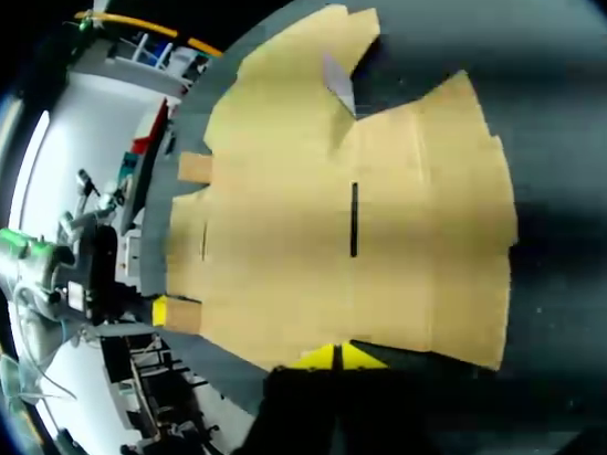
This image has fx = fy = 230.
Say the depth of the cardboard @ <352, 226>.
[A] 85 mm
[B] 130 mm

B

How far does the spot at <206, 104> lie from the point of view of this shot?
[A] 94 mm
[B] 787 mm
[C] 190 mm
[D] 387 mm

D

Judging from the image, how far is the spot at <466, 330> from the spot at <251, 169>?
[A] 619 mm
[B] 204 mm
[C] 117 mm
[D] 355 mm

B

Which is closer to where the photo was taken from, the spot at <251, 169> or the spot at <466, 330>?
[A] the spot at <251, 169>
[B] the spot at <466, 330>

B

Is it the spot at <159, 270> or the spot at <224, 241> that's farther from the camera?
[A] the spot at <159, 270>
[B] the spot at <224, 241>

A

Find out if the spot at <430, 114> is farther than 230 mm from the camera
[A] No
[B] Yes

A

